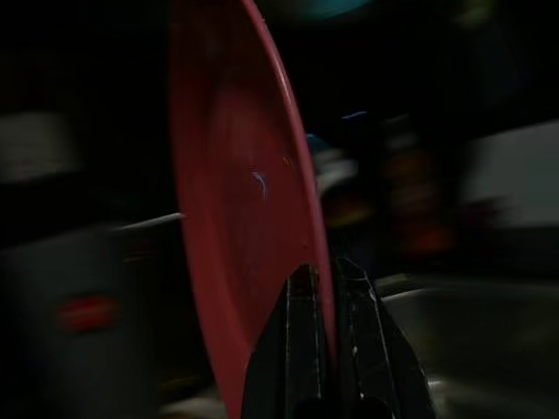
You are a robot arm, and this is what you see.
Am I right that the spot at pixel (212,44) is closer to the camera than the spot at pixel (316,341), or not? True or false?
false
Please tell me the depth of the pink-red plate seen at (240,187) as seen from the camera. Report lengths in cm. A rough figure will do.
about 18cm
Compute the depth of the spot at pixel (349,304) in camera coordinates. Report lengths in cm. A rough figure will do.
about 8cm
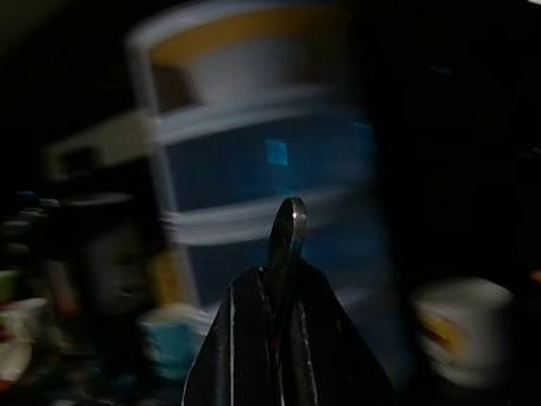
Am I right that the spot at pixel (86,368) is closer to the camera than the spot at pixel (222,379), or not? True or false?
false
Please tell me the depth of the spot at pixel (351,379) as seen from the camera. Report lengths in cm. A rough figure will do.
about 8cm
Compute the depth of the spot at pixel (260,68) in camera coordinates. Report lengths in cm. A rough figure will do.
about 50cm
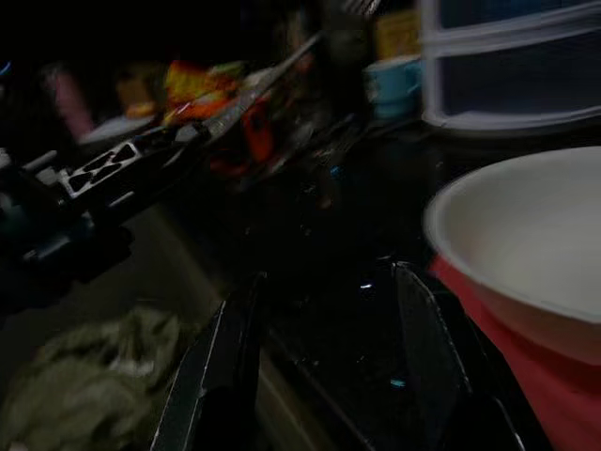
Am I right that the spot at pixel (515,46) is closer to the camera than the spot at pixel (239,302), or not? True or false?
false
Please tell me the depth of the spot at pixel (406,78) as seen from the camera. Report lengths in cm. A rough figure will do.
about 59cm
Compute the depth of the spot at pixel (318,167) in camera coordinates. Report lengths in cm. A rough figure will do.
about 47cm
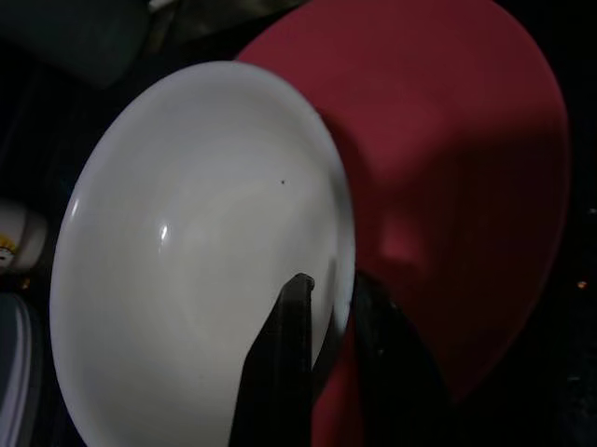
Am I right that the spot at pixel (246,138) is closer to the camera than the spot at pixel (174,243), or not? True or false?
true
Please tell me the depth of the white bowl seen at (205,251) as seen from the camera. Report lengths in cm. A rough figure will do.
about 17cm
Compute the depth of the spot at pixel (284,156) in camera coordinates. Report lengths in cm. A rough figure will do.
about 15cm
